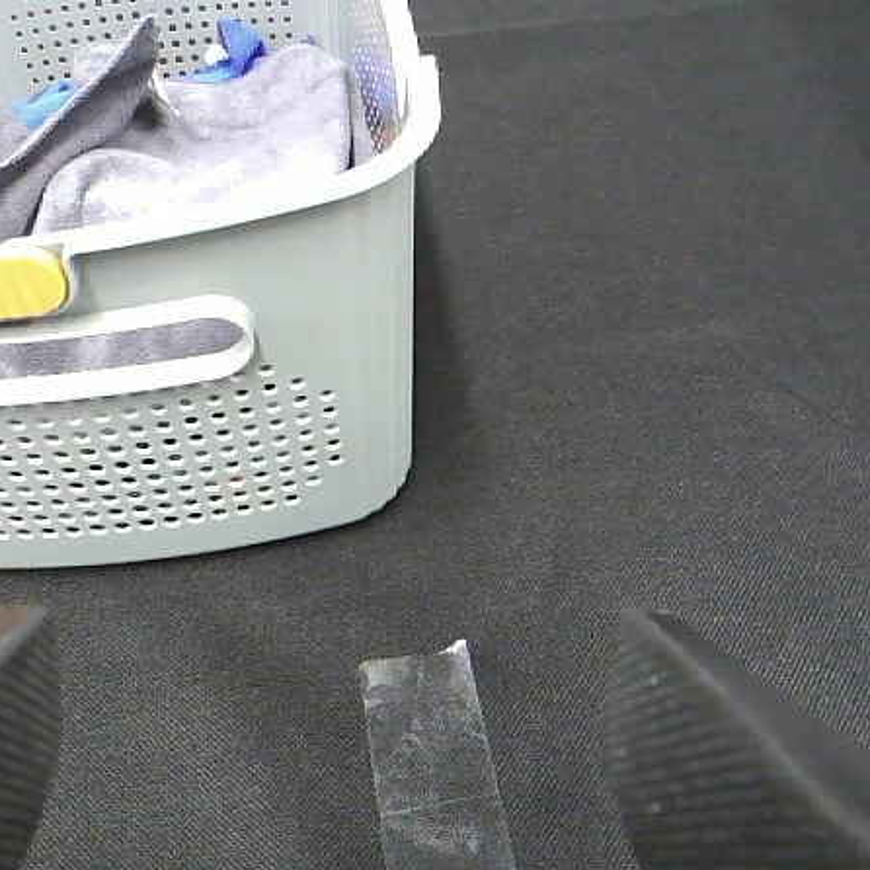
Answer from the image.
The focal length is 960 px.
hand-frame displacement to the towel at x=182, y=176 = Left: 6.7 cm, up: 2.1 cm and forward: 36.8 cm.
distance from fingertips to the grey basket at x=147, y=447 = 25.7 cm.
